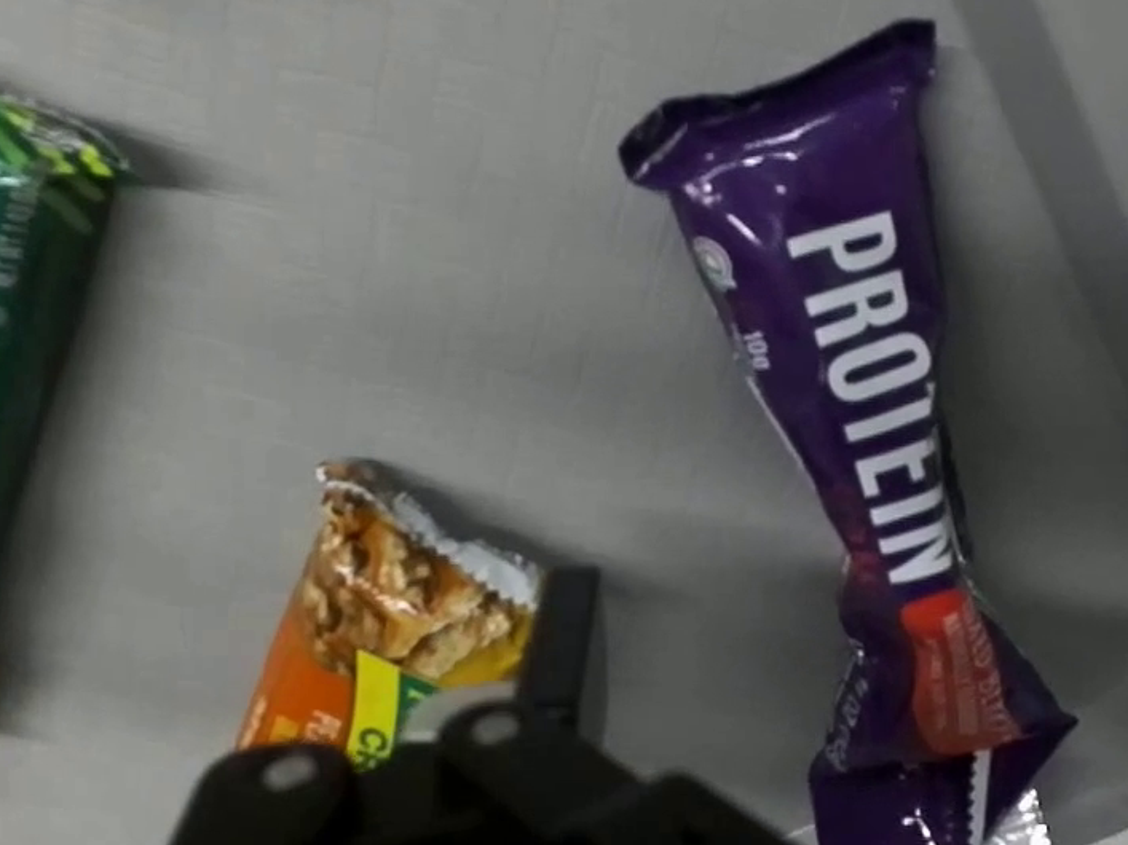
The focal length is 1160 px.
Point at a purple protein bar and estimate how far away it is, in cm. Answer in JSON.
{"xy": [790, 165], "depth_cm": 17.0}
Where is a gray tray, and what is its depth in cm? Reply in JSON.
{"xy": [401, 279], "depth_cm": 19.7}
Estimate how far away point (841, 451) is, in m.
0.18
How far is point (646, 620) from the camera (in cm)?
22.8
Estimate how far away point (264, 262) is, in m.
0.20
